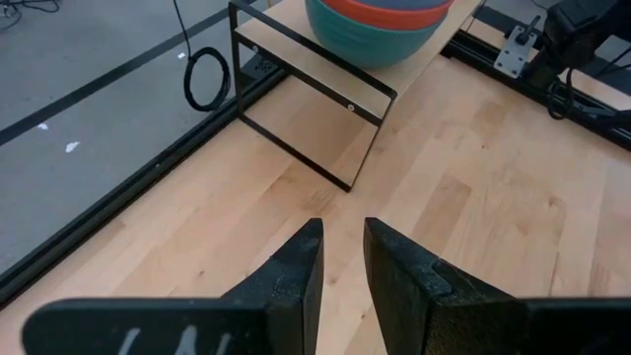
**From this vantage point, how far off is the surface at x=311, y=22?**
approximately 33.1 centimetres

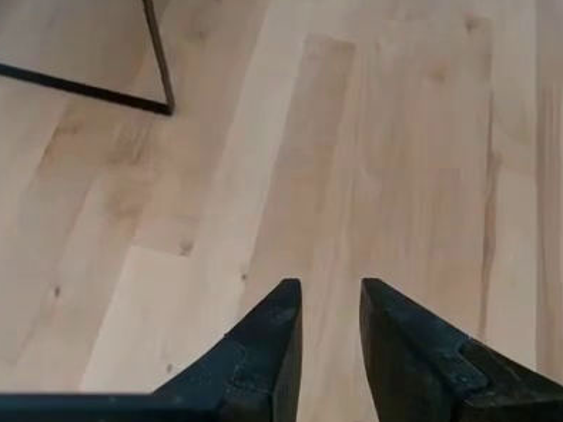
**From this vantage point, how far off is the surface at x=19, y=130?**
approximately 39.4 centimetres

